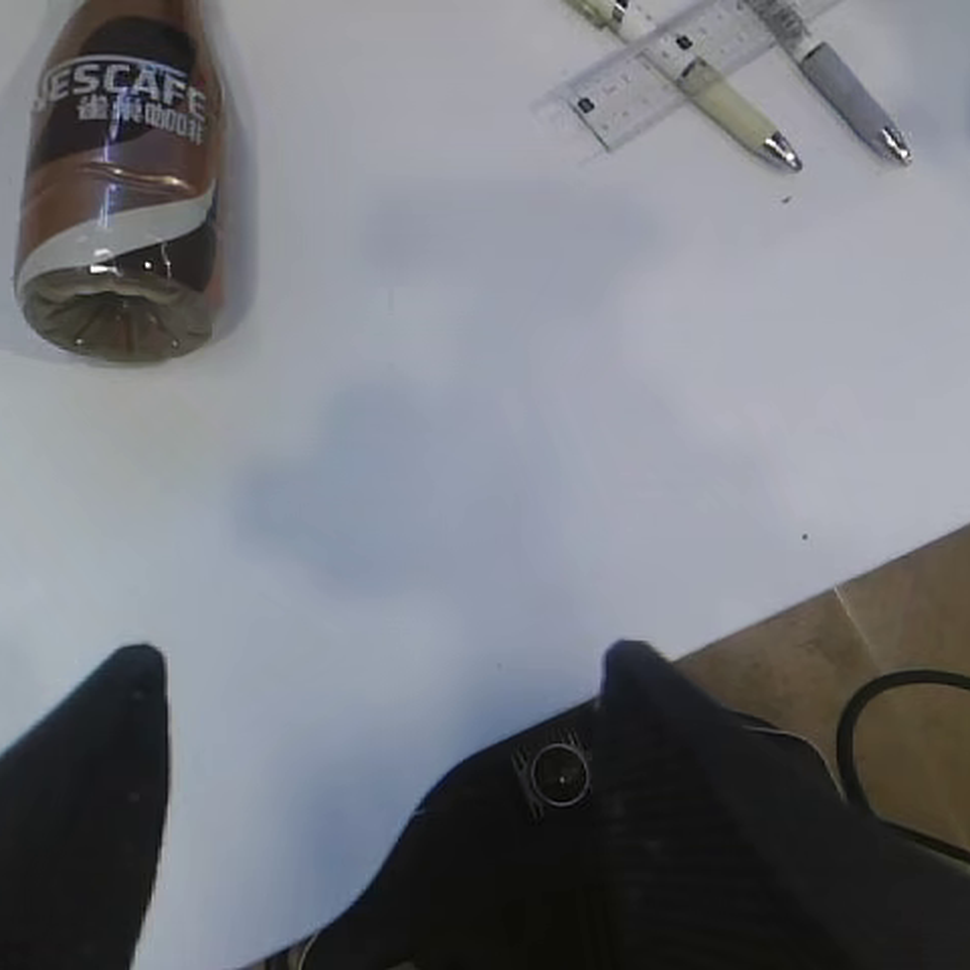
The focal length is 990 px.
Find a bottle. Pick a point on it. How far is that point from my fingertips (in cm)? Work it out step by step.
Where the fingertips would meet: at (385, 714), depth: about 12.0 cm
Bottle: at (120, 247), depth: about 26.3 cm
Ahead = object depth - fingertip depth = 26.3 - 12.0 = 14.3 cm
Right of the fingertips: about -6.7 cm
Down from the fingertips: about -8.6 cm
Straight-line distance = sqrt(ahead^2 + right^2 + down^2) = sqrt(14.3^2 + (-6.7)^2 + (-8.6)^2) = 18.0 cm
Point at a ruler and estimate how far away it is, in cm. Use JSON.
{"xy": [623, 95], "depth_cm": 36.9}
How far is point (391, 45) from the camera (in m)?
0.362
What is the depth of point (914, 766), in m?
1.108
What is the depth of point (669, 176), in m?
0.364
